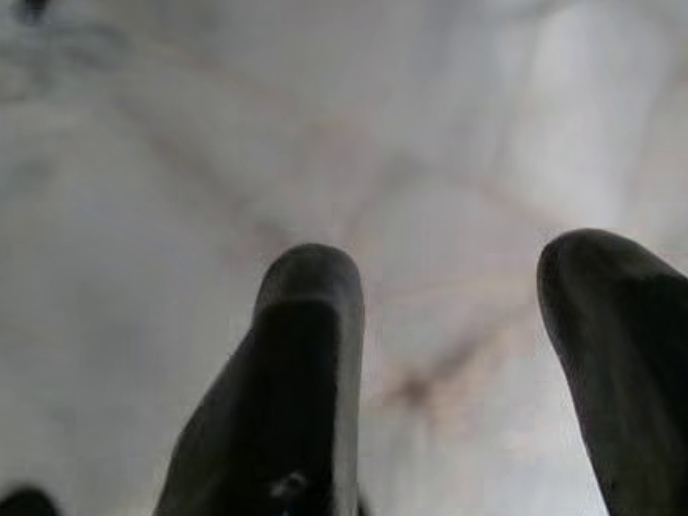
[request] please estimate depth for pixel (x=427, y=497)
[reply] 61.3 cm
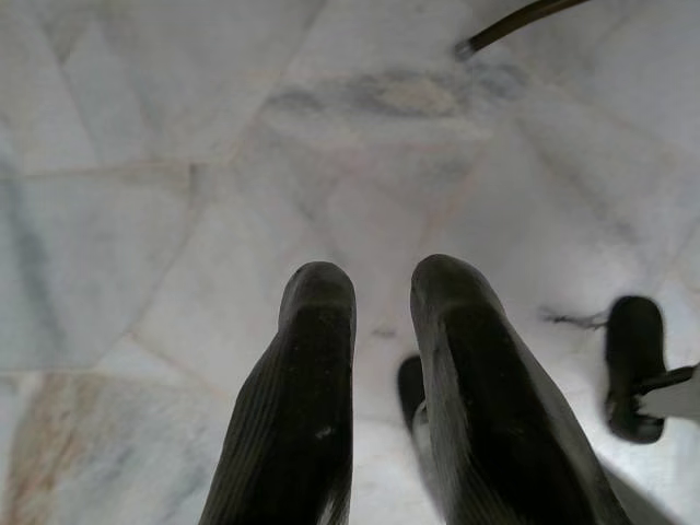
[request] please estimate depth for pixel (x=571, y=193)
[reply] 63.5 cm
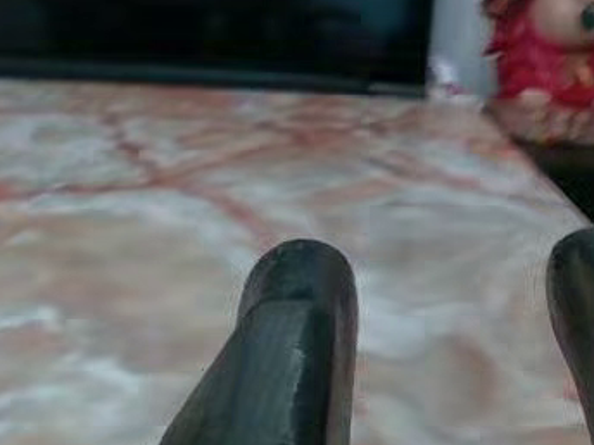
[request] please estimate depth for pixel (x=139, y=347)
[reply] 31.2 cm
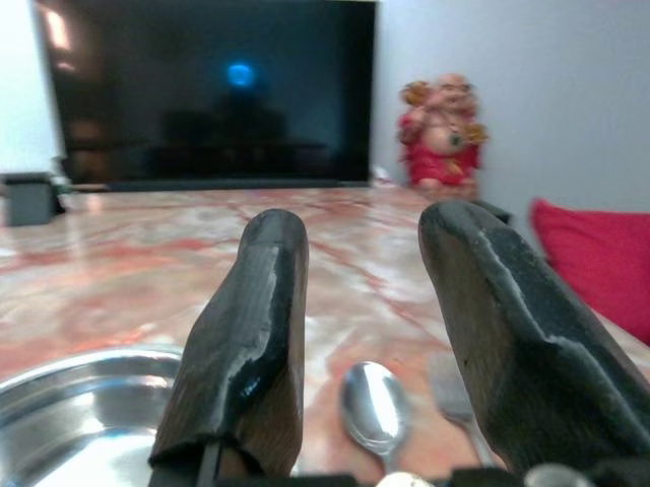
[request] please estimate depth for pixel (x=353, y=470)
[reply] 21.6 cm
